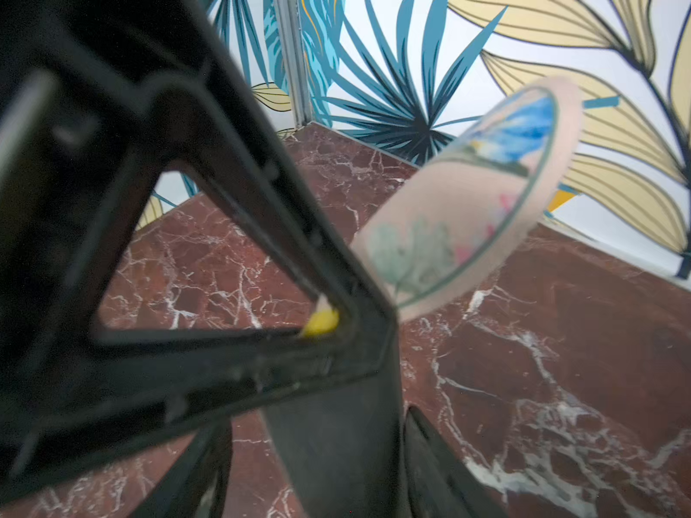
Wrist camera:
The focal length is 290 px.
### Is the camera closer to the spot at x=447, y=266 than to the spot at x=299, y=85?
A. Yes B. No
A.

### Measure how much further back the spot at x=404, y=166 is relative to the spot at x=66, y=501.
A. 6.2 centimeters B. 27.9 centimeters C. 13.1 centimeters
B.

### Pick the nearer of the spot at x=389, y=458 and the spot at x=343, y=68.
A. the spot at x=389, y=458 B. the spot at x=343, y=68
A.

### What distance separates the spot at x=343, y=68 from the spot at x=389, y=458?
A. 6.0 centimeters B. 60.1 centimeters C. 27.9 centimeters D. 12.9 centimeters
B.

